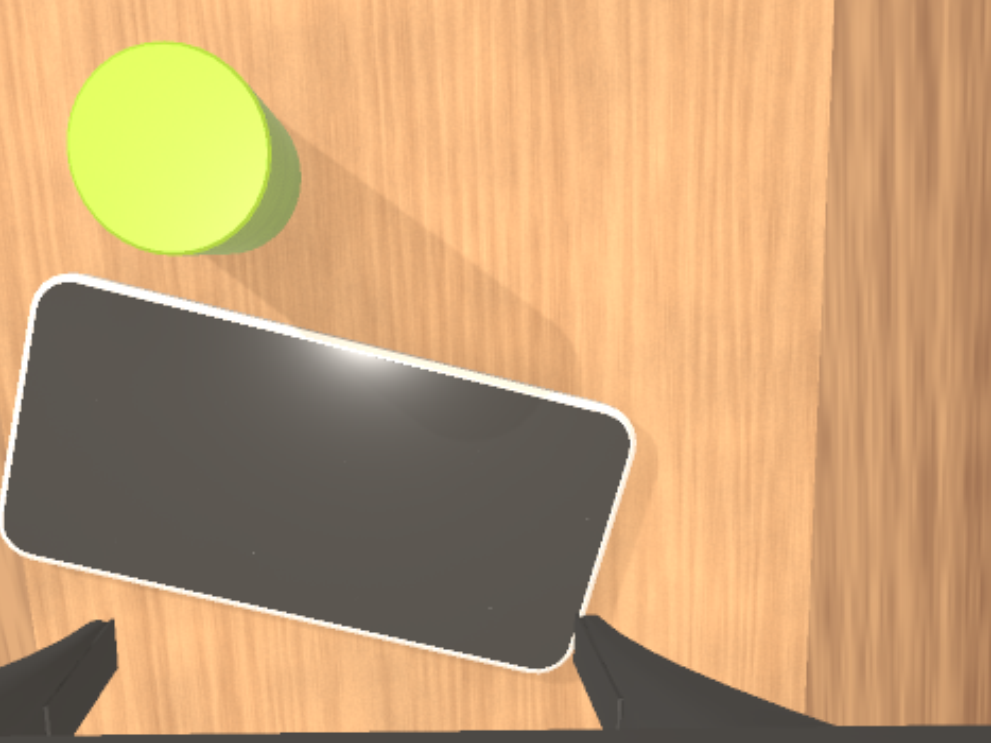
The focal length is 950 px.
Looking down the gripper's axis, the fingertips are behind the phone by nine centimetres.
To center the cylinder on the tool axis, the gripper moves three centimetres to the left and eight centimetres up.
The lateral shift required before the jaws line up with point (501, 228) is four centimetres to the right.
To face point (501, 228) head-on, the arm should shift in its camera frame up.
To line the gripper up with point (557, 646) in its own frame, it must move four centimetres down.
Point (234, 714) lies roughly thirteen centimetres from the fingertips.
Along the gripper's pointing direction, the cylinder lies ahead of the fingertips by four centimetres.
